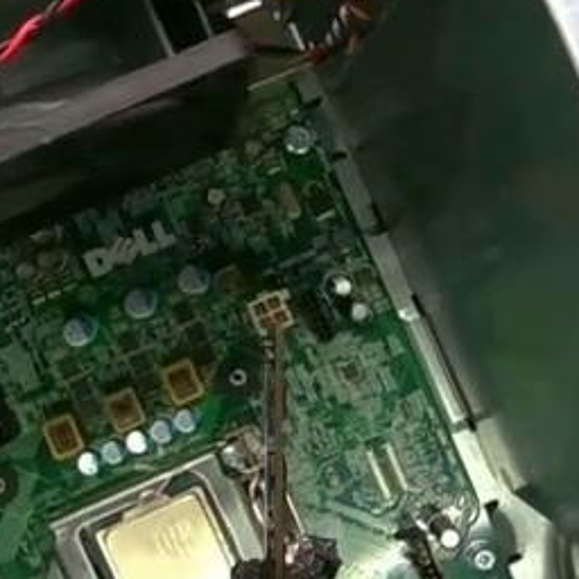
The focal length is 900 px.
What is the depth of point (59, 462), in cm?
25.4
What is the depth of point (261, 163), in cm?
26.0
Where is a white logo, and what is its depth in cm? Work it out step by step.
Location: (143, 243)
Edges: (87, 266), (169, 231)
Size in pixels = sqrt((169 - 87)^2 + (266 - 231)^2) = 89 px
Physical size: about 2.5 cm
Distance from the camera = focal length * physical size / size in pixels = 900 * 2.5 / 89 = 25.3 cm
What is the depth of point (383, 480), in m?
0.258
